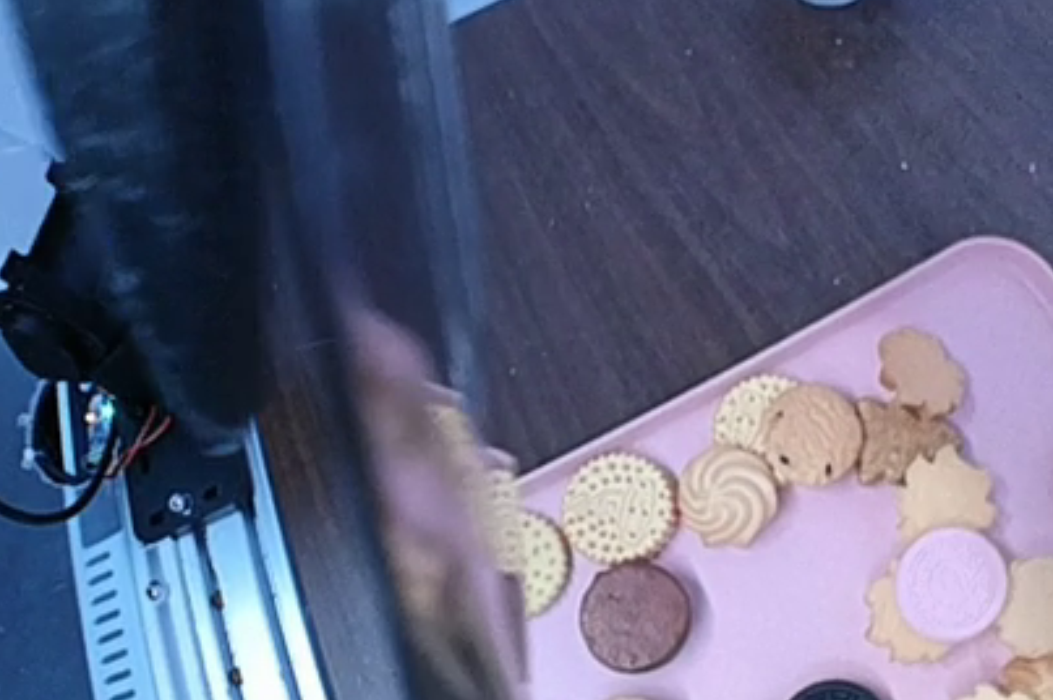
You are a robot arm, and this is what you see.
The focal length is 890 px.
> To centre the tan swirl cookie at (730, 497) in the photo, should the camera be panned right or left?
right
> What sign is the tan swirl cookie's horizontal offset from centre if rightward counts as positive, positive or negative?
positive
